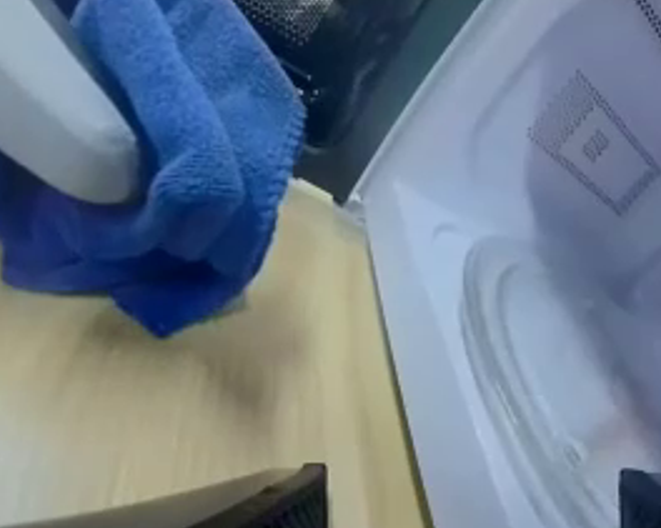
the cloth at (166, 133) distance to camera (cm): 8.7
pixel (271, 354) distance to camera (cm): 15.3
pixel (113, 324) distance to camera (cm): 13.4
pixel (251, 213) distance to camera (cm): 10.8
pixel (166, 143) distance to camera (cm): 8.7
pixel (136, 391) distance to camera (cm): 12.0
